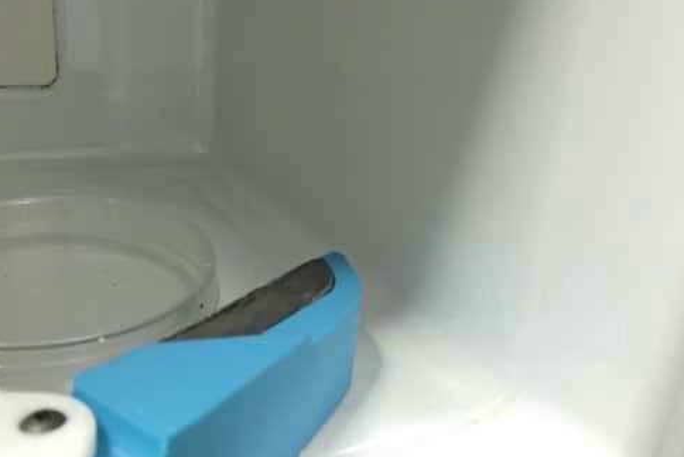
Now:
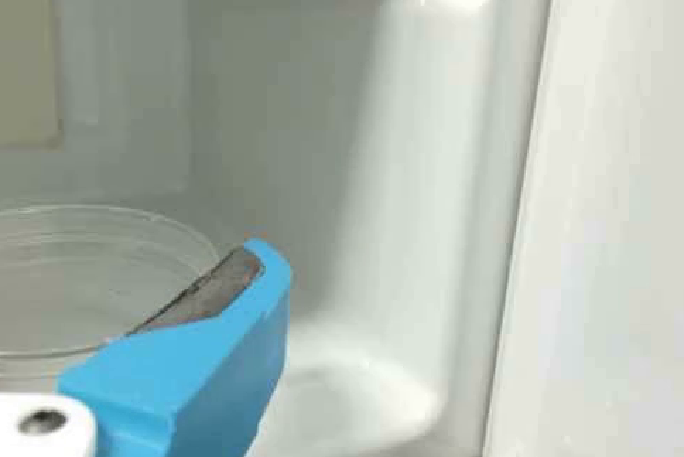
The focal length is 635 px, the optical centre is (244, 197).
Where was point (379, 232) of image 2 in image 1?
[526, 213]
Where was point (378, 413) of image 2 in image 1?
out of view
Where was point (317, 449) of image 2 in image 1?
out of view
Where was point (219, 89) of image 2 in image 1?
[258, 23]
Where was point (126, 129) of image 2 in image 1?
[136, 72]
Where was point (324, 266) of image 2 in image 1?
[414, 255]
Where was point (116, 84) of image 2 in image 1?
[125, 14]
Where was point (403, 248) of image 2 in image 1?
[575, 238]
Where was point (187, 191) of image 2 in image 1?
[206, 152]
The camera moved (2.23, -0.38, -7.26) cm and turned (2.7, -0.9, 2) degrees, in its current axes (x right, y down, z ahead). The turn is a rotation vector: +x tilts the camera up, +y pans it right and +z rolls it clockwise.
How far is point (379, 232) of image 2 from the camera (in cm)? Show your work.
Match in image 1: (526, 213)
Lens distortion: small
Corrected for the turn = (526, 213) rotated by (-2.7, 0.9, -2) degrees = (540, 233)
Shift in x = 540 - 379 = 161 px
Pixels from centre = 540 - 244 = 296 px
Depth = (focal length × move right - pixels from centre × move ahead) / shift = (635 × 2.23 - 296 × (-7.26)) / 161 = (1416.05 - (-2148.96)) / 161 = 3565.01 / 161 = 22.1 cm
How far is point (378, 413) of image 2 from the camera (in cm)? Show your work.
Match in image 1: out of view, so can't triangulate
Depth ≈ 20.3 cm
